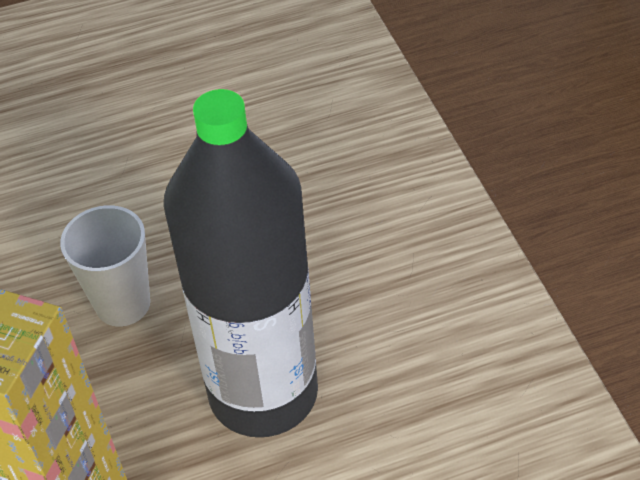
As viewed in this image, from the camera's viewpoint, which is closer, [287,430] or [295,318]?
[295,318]

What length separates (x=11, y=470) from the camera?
2.085 feet

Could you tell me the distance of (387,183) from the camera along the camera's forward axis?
40.34 inches

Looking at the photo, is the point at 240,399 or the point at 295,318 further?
the point at 240,399

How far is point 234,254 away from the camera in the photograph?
0.689m

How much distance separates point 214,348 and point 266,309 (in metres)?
0.063

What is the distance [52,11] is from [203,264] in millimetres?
598

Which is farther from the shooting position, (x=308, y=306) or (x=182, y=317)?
(x=182, y=317)

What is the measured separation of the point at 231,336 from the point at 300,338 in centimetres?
5.8

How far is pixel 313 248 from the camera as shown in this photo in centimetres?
98.1

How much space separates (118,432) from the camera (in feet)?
2.869

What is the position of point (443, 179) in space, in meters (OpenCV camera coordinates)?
(0.113, -0.055, 1.025)

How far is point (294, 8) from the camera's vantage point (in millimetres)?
1184

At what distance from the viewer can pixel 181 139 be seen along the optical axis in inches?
42.15

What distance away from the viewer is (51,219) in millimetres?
1015

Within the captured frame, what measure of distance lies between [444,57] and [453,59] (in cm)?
1.9

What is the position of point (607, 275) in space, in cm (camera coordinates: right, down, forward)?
(49.5, 6.1, 193.6)
